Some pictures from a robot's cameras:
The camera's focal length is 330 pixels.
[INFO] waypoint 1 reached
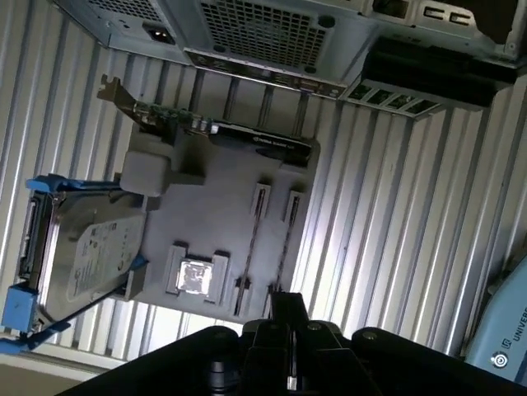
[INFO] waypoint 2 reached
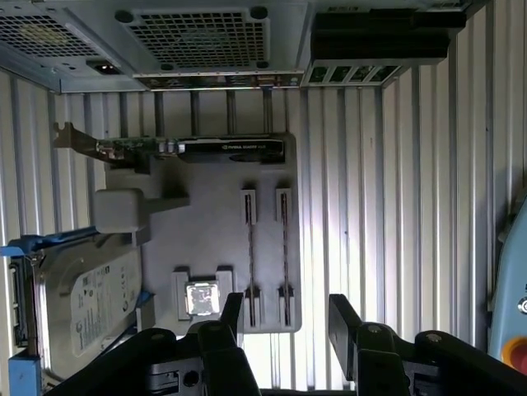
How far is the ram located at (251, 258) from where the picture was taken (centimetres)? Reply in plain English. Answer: In this image, the depth of the ram located at (251, 258) is roughly 34.6 cm.
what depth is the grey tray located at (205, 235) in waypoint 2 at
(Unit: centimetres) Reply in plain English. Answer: Relative to the camera, the grey tray located at (205, 235) in waypoint 2 sits at a depth of 34.9 cm.
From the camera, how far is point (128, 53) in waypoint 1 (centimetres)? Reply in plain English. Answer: The estimated depth of point (128, 53) in waypoint 1 from the camera is 35.5 cm.
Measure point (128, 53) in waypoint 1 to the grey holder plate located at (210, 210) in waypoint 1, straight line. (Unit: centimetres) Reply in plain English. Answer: The actual distance between point (128, 53) in waypoint 1 and the grey holder plate located at (210, 210) in waypoint 1 is close to 19.5 cm.
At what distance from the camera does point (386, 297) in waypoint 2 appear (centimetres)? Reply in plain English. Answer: The range from the camera to point (386, 297) in waypoint 2 is 35.8 cm.
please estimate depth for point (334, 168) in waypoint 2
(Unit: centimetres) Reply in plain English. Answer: Looking through the camera, point (334, 168) in waypoint 2 is about 34.9 cm away.
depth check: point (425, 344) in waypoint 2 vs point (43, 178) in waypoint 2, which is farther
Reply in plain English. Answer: Seen from the camera, of point (425, 344) in waypoint 2 and point (43, 178) in waypoint 2 the further one is point (43, 178) in waypoint 2.
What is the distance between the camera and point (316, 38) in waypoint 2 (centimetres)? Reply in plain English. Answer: The depth of point (316, 38) in waypoint 2 is 20.7 cm.
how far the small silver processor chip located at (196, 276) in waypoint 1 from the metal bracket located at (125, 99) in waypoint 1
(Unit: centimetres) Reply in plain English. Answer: In the real scene, the small silver processor chip located at (196, 276) in waypoint 1 and the metal bracket located at (125, 99) in waypoint 1 are separated by 18.9 cm, point to point.
